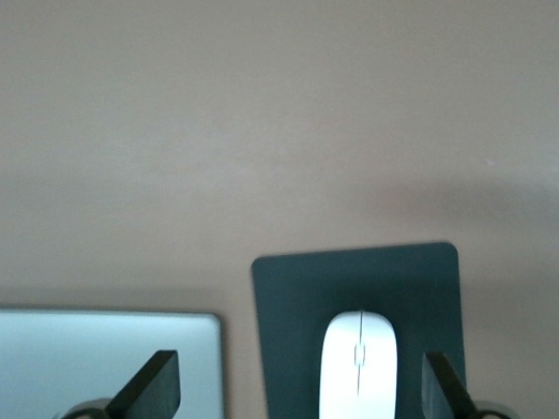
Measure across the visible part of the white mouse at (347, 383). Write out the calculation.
Real size ~ 5.7 cm
Opposite edges: (321, 382), (396, 385)
Apparent size = sqrt((396 - 321)**2 + (385 - 382)**2) = 75 px
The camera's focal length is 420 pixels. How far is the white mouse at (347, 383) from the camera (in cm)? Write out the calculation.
Distance from the camera = focal length * real size / apparent size = 420 * 5.7 / 75 = 31.9 cm
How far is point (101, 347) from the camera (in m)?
0.338
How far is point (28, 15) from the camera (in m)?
0.331
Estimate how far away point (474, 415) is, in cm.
11.0
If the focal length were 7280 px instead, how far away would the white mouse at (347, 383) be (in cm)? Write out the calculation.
Distance from the camera = focal length * real size / apparent size = 7280 * 5.7 / 75 = 553.3 cm
